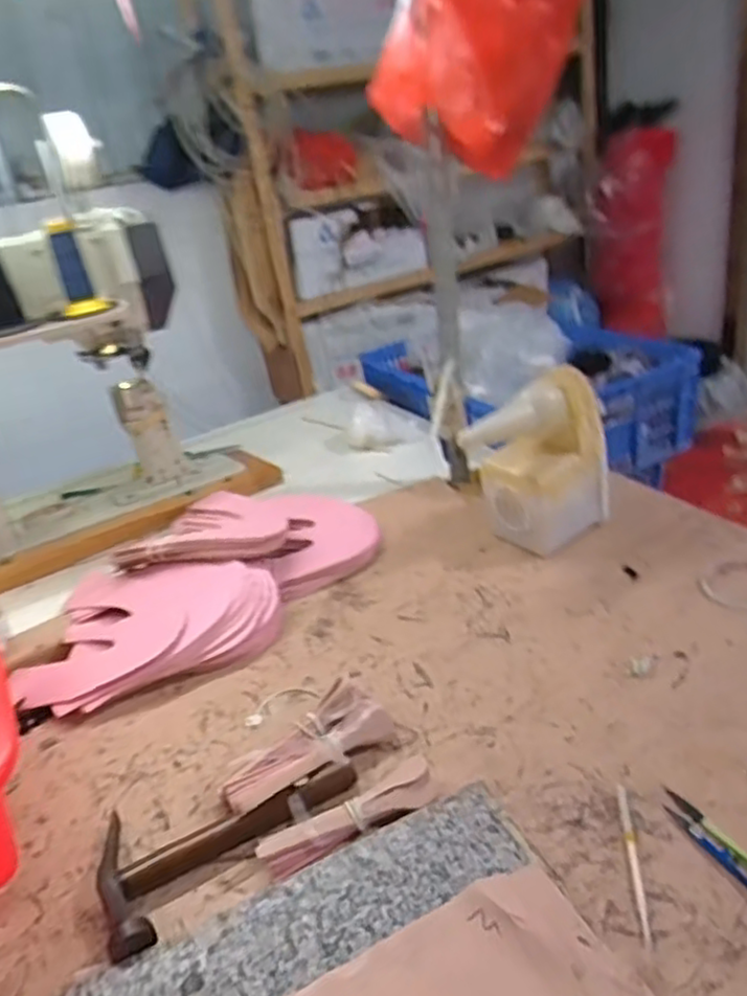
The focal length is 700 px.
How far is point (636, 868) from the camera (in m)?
0.521
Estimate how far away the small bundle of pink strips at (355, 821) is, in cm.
57.4
